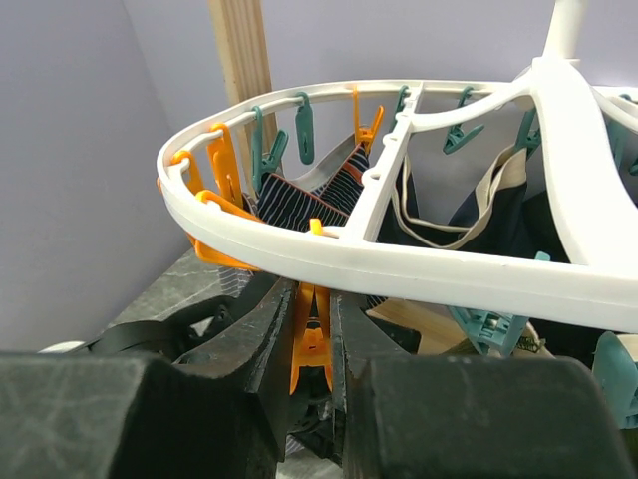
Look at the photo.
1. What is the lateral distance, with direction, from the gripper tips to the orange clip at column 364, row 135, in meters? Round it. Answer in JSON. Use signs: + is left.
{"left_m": -0.04}
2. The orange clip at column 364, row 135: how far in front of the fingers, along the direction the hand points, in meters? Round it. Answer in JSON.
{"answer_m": 0.26}
